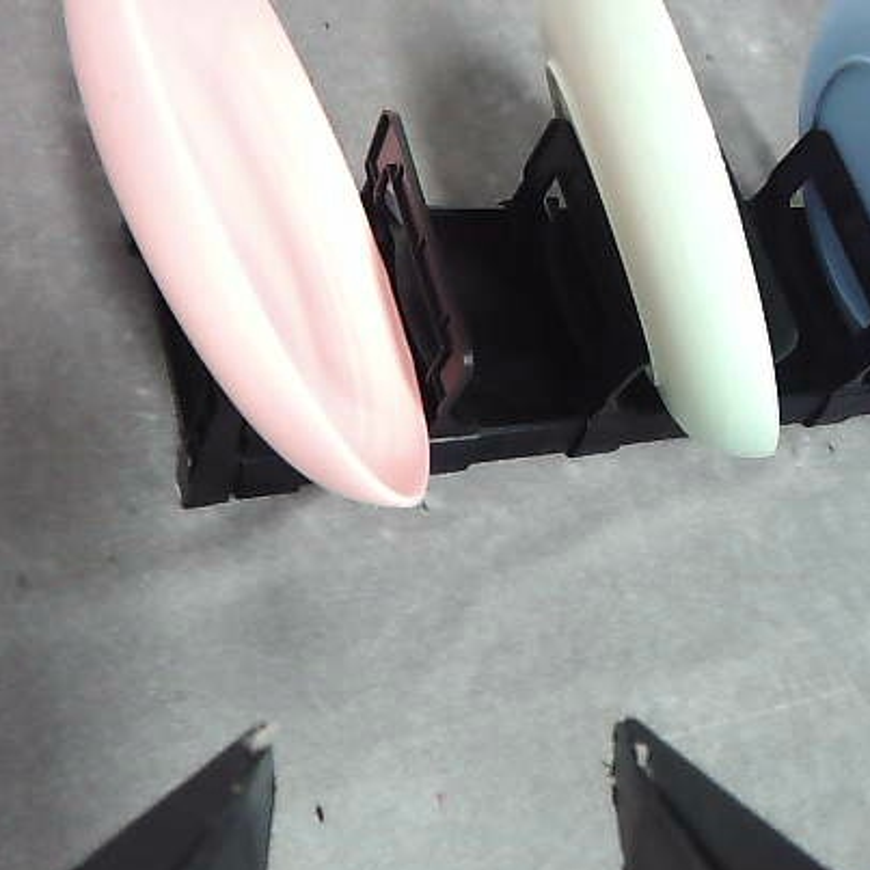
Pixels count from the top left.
The pink plate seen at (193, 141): left or right of the hand?
a: right
b: left
Answer:
b
tcp to the rack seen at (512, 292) along the approach axis, how far
a: 19.5 centimeters
b: 32.6 centimeters
Answer:
b
Horizontally speaking, is the rack right of the tool tip?
a: Yes
b: No
Answer:
a
